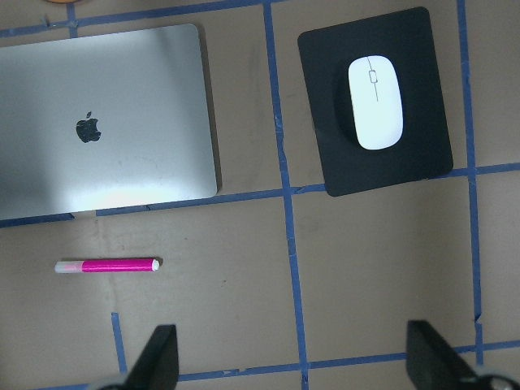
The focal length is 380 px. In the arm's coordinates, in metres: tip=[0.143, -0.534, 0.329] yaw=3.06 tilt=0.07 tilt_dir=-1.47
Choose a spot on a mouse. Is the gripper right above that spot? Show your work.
Mouse: pixel (372, 77)
Where the gripper would land: (275, 228)
Gap right in the image ≈ 0.119 m
Gap up in the image ≈ 0.183 m
Image right, in the arm's axes = (cos(yaw), sin(yaw)) = (cos(3.06), sin(3.06)) = (-0.997, 0.082)
Image up, in the arm's axes = (-sin(yaw), cos(yaw)) = (-0.082, -0.997)
Move = gap right · image right + gap up · image up = 0.119 · (-0.997, 0.082) + 0.183 · (-0.082, -0.997) = (-0.134, -0.173) m
Goal = tip + move = (0.143, -0.534) + (-0.134, -0.173) = (0.009, -0.707) m
Length of the move = √((-0.134)² + (-0.173)²) = 0.219 m
Lined up (within 0.02 m)? 0.219 ≥ 0.02, so no
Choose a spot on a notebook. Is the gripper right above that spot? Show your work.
Notebook: pixel (106, 122)
Where the gripper would land: (275, 228)
Gap right in the image ≈ -0.212 m
Gap up in the image ≈ 0.143 m
Image right, in the arm's axes = (cos(yaw), sin(yaw)) = (cos(3.06), sin(3.06)) = (-0.997, 0.082)
Image up, in the arm's axes = (-sin(yaw), cos(yaw)) = (-0.082, -0.997)
Move = gap right · image right + gap up · image up = -0.212 · (-0.997, 0.082) + 0.143 · (-0.082, -0.997) = (0.200, -0.160) m
Goal = tip + move = (0.143, -0.534) + (0.200, -0.160) = (0.343, -0.694) m
Length of the move = √(0.200² + (-0.160)²) = 0.256 m
Lined up (within 0.02 m)? 0.256 ≥ 0.02, so no
